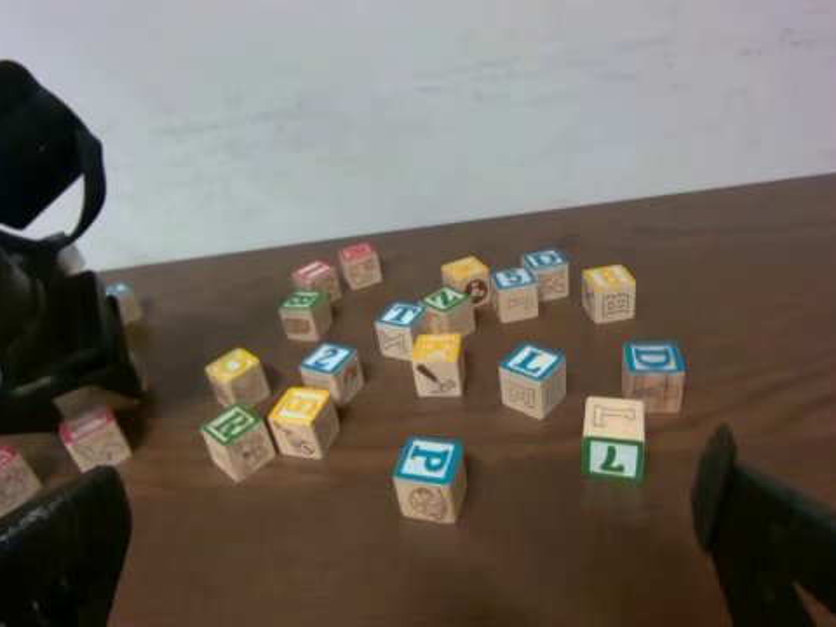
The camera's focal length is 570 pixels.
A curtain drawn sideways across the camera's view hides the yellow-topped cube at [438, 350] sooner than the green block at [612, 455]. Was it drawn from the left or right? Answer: left
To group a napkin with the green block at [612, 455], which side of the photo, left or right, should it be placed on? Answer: right
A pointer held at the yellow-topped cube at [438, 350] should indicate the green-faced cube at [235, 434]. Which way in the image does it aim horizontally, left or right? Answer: left
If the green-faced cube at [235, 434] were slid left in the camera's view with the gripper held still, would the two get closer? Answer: no
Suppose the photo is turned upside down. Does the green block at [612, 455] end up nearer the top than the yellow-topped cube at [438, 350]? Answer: yes
